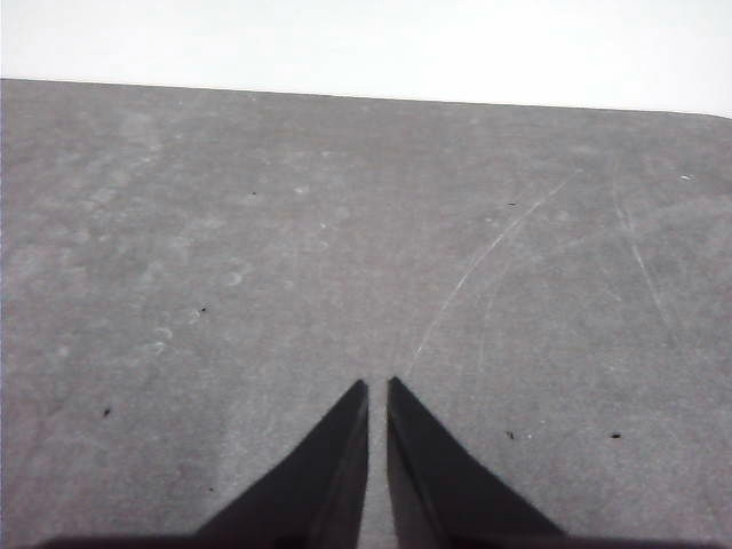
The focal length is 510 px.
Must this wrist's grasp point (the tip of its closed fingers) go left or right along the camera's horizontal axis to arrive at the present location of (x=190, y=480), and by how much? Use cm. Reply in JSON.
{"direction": "left", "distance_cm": 8.1}

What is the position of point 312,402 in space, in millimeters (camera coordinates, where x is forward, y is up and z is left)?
(266, -67, 32)

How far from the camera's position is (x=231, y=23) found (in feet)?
2.097

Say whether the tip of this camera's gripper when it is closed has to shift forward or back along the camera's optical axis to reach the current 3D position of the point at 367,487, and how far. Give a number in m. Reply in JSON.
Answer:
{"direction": "forward", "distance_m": 0.105}

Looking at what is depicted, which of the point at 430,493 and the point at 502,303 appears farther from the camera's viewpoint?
the point at 502,303

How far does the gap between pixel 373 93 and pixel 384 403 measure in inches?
20.53

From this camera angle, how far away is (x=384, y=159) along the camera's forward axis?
1.737 ft

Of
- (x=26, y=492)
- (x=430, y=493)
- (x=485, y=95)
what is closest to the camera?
(x=430, y=493)

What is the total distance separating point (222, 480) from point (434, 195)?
316 mm

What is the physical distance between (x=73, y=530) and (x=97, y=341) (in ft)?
0.371

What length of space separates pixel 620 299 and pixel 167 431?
294mm

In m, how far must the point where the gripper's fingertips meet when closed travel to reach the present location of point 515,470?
0.147

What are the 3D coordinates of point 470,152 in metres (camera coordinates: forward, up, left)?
(0.557, 0.130, -0.103)

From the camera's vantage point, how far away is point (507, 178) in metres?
0.506

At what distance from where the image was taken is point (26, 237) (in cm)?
37.3

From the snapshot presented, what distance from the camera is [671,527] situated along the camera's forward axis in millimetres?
222

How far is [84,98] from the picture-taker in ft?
2.044

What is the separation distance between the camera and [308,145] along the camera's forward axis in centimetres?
54.7

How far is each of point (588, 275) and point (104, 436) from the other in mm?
321

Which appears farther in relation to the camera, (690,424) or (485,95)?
(485,95)

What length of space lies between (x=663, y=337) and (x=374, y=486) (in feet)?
0.695

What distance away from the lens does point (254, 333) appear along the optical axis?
305mm

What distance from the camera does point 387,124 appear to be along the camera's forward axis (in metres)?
0.614

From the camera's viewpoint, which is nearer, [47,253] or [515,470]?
[515,470]

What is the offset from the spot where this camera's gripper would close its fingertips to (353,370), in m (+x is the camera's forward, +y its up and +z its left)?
(0.163, -0.024, 0.013)

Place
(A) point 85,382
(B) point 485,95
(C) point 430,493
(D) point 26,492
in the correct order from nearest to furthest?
(C) point 430,493 < (D) point 26,492 < (A) point 85,382 < (B) point 485,95

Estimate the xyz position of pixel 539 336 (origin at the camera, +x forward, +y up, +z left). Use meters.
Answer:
(0.318, -0.039, -0.101)
